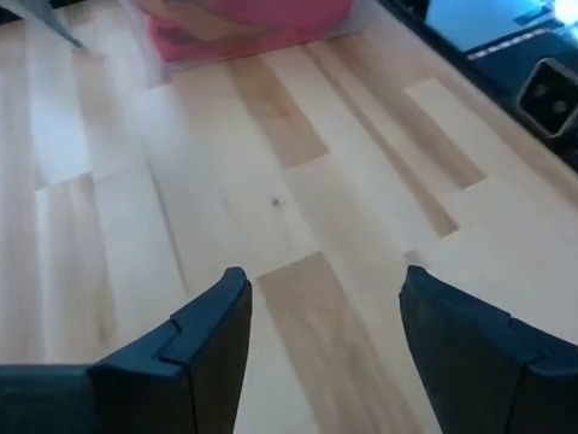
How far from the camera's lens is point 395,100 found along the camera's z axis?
0.329 metres

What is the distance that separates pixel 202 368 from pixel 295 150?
0.254 meters

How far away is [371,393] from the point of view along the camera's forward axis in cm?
20.3

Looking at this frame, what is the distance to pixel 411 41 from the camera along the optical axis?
37.3 centimetres

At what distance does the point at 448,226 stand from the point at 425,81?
0.150 metres

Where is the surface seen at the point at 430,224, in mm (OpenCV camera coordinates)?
(93, 5, 257)

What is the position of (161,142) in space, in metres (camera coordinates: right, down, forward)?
(-0.105, -0.061, 0.323)

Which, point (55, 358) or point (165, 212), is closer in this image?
point (55, 358)

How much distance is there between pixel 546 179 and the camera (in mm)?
270

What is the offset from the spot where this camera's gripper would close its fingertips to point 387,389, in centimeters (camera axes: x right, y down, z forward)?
(4.1, 7.1, 9.4)

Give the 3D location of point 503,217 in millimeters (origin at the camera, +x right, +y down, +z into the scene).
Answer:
(141, 0, 255)

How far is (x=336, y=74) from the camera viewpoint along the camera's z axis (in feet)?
1.166

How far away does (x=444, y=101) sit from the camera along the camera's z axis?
322 mm

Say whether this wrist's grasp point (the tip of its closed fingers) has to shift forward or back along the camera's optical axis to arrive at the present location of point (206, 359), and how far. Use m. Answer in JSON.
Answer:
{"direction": "back", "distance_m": 0.044}

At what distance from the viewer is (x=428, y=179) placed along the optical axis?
0.279m

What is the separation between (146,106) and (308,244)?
207 millimetres

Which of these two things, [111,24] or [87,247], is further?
[111,24]

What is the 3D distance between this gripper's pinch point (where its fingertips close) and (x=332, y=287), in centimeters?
13.2

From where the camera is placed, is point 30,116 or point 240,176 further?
point 30,116

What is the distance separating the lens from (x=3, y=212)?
29.5 cm

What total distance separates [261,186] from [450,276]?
0.142 m

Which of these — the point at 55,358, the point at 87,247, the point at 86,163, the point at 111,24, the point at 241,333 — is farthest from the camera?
the point at 111,24

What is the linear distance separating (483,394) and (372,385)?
0.490 ft

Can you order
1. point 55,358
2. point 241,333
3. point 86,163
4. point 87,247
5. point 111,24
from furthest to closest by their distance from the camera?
point 111,24
point 86,163
point 87,247
point 55,358
point 241,333

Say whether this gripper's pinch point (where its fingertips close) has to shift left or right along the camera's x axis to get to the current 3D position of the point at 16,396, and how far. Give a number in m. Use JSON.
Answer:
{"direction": "left", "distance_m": 0.036}

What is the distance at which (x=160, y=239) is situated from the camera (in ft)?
0.884

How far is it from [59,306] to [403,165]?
253mm
